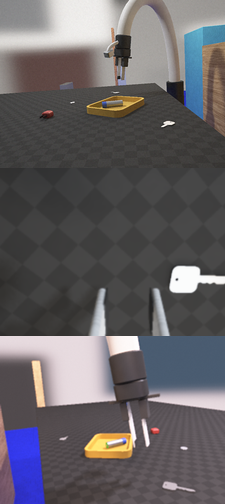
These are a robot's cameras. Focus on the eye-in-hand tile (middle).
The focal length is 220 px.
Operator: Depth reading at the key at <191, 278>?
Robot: 19.7 cm
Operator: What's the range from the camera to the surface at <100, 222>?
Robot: 17.8 cm
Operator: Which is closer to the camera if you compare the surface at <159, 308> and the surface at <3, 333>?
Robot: the surface at <159, 308>
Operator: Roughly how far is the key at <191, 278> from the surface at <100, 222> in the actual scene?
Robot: 9.6 cm
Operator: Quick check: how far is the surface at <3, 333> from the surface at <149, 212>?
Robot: 16.5 cm
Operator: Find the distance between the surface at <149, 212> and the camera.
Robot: 17.8 cm
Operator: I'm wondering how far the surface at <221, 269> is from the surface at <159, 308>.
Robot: 13.1 cm
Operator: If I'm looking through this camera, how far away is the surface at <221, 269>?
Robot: 20.1 cm
